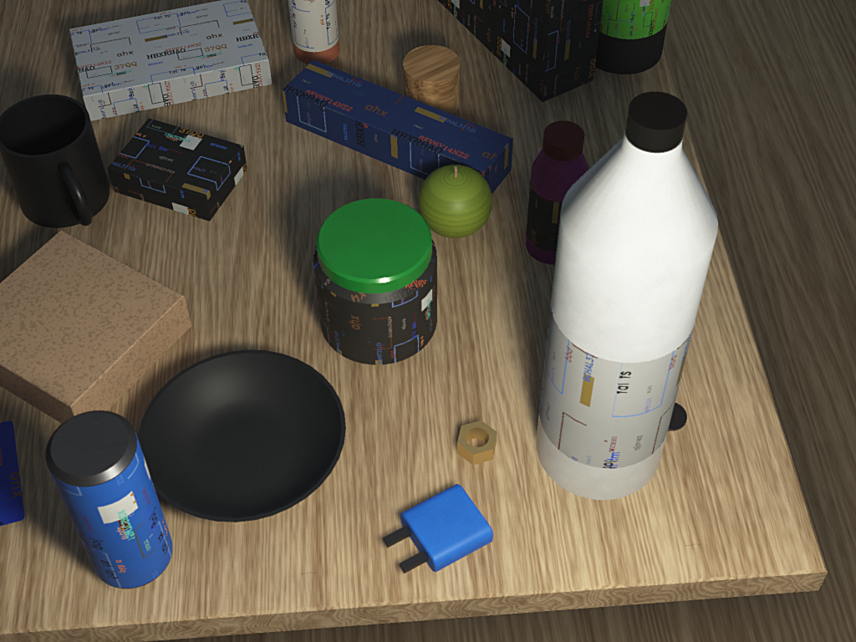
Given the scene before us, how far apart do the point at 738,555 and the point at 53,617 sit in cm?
44.9

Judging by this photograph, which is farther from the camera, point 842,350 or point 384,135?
point 842,350

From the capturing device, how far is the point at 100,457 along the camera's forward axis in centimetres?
71.7

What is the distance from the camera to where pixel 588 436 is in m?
0.797

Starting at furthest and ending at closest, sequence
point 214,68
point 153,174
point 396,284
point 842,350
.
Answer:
point 842,350, point 214,68, point 153,174, point 396,284

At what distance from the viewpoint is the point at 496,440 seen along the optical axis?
87.6cm

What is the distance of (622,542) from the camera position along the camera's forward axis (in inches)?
32.68

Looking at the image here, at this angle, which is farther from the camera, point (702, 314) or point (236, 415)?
point (702, 314)

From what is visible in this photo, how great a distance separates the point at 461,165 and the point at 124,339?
0.969 ft

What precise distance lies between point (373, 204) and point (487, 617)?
2.611 ft

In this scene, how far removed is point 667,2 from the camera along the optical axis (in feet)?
3.586

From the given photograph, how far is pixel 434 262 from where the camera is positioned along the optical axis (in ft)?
2.911

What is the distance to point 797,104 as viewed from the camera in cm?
214.6

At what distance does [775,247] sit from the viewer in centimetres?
193.4

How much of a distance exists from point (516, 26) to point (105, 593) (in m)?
0.596

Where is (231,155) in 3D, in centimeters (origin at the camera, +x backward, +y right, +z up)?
(-102.9, -16.3, 13.7)

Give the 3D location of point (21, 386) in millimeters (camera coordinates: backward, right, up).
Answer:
(-889, -291, -47)
